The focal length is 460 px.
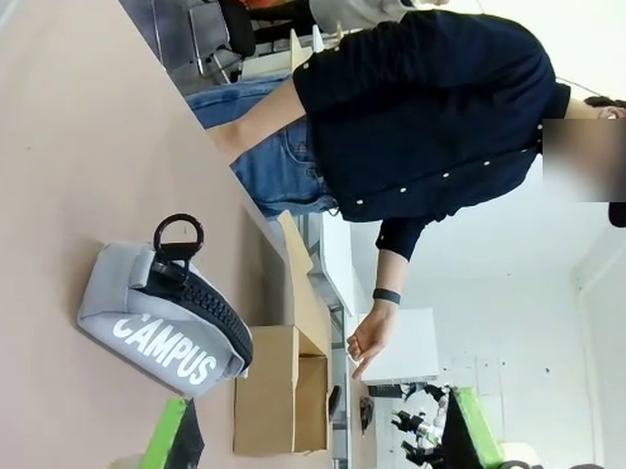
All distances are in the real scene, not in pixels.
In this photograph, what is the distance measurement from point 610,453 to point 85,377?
11.576ft

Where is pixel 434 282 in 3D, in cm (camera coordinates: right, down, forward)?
(100.4, 38.8, 368.2)

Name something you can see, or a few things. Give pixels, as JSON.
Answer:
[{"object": "pouch", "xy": [165, 326]}]

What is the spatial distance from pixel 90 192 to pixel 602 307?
3463 millimetres

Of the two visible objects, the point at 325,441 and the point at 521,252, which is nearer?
the point at 325,441

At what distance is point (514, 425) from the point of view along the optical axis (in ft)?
9.93

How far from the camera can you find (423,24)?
0.69 m

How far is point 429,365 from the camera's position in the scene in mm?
2350

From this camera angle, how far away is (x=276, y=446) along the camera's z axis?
0.57m

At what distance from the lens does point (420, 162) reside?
818mm

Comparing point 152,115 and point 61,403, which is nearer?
point 61,403

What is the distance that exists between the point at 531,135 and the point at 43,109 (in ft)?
2.56

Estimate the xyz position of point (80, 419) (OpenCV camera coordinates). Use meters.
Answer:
(-0.184, 0.145, 0.310)

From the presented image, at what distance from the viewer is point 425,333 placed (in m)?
2.42

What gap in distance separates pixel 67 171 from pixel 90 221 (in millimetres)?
49

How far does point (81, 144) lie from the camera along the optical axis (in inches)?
14.09

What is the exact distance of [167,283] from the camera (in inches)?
13.25
